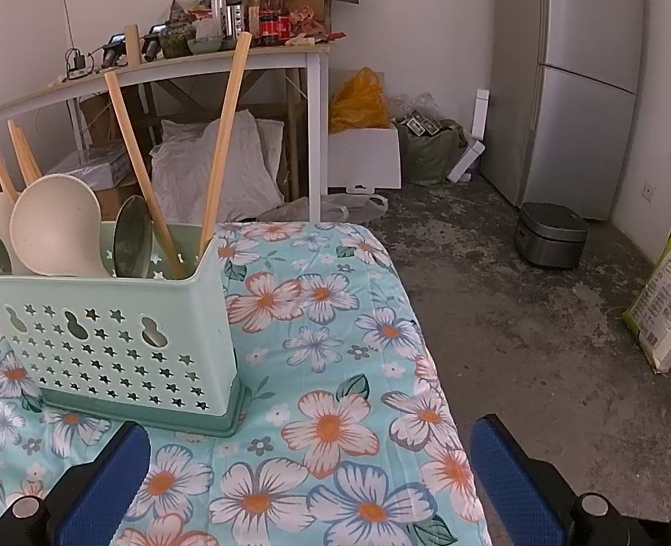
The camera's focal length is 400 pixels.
From the lens, point (246, 442) is about 10 inches away.
The distance between the lens and point (440, 131) is 74 inches.
From the viewpoint of this photo, point (239, 420) is 11 inches away.
The distance between the lens and point (519, 539) is 3 inches.
The depth of point (116, 295) is 8 inches.
